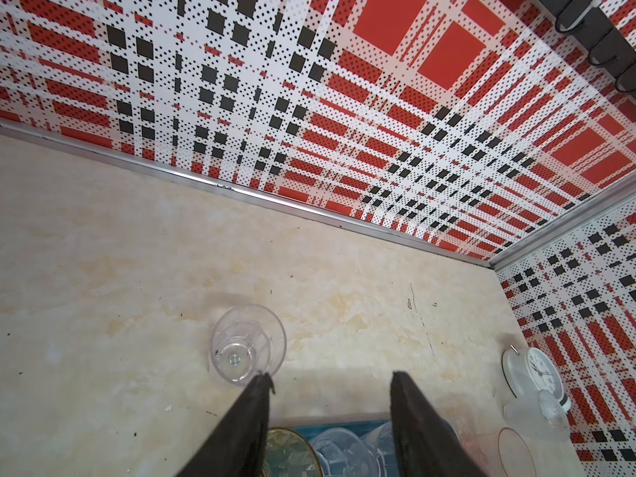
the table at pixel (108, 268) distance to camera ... 36.3 cm
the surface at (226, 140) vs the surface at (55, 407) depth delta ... 20.8 cm
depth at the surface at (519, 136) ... 49.9 cm
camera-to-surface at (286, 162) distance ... 53.6 cm
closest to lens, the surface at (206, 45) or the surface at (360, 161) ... the surface at (206, 45)
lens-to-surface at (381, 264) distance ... 58.9 cm
